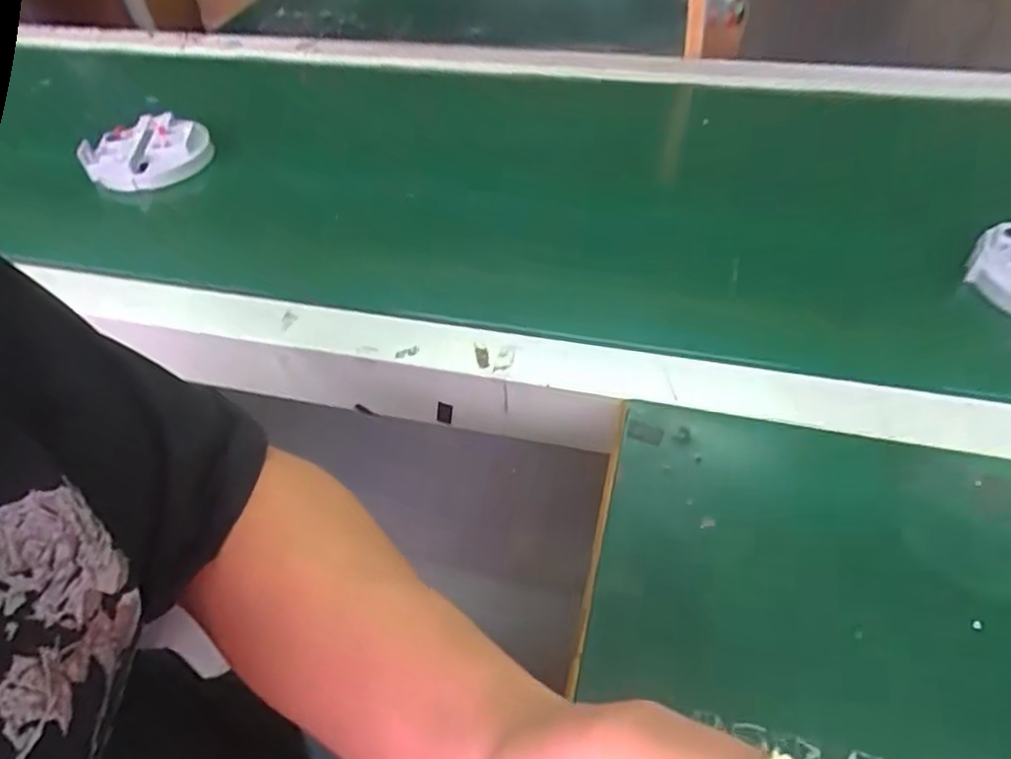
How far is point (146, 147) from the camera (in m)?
0.582
